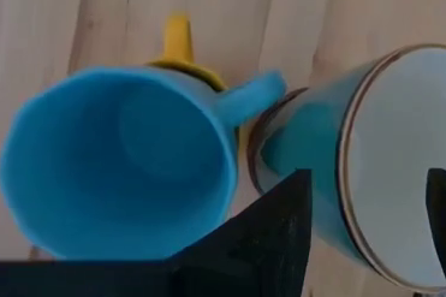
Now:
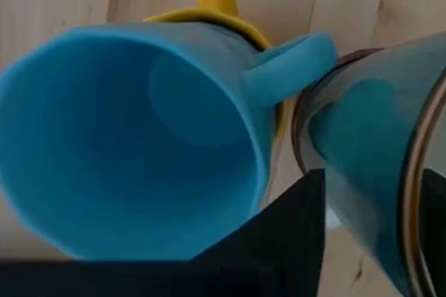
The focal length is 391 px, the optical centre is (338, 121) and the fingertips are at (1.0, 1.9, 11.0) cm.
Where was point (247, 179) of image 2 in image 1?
[214, 194]
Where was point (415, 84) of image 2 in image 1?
[340, 101]
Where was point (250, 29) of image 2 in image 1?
[211, 75]
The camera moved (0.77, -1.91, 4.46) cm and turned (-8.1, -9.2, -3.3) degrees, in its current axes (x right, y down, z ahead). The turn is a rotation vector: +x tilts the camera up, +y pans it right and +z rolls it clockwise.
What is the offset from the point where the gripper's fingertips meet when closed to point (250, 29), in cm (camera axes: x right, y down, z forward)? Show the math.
Match in image 1: (211, 75)
Lens distortion: small
With the camera's turn undone = (211, 75) rotated by (8.1, 9.2, 3.3) degrees = (279, 15)
Parallax in x = 279 - 250 = 29 px
Pixels from centre = 279 - 338 = -59 px
Depth = (focal length × move right - pixels from centre × move ahead) / parallax = (391 × 0.77 - (-59) × 4.46) / 29 = (301.07 - (-263.14)) / 29 = 564.21 / 29 = 19.5 cm
Right of the camera = (x - centre x) × depth / focal length = (250 - 338) × 19.5 / 391 = -4.4 cm
Down from the camera = (y - centre y) × depth / focal length = (29 - 121) × 19.5 / 391 = -4.6 cm
Offset = (right, down, depth) - fingertips = (-4.4, -4.6, 19.5) - (1.0, 1.9, 11.0) = (-5.4, -6.5, 8.5) cm
Between the fingers? no
